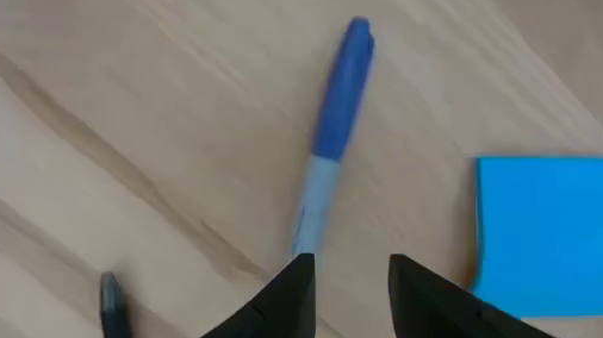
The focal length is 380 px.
Pointing the fingers straight at the purple cap @ x=333, y=118 calls for a shift of 0.1 inches to the left and 1.4 inches up.
Measured at the fingertips, my distance to the blue notepad @ x=569, y=230 is 4.4 inches.
The forward offset of the purple cap @ x=333, y=118 from the gripper's fingertips along the gripper's pointing direction is 1.9 inches.
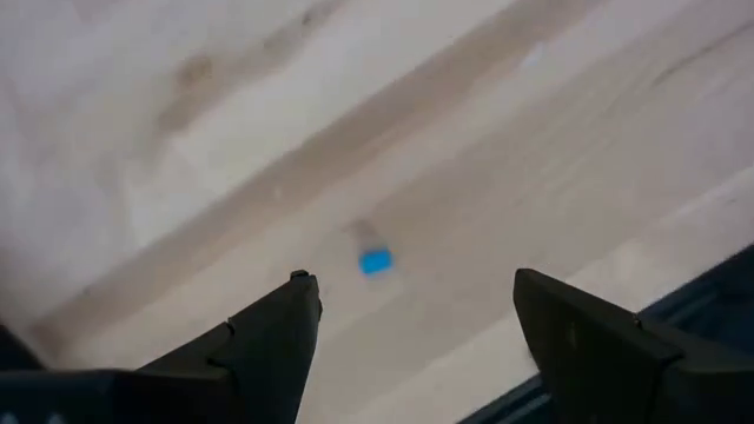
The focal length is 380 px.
Measured at the fingertips, my distance to the tiny blue block is 3.8 inches.
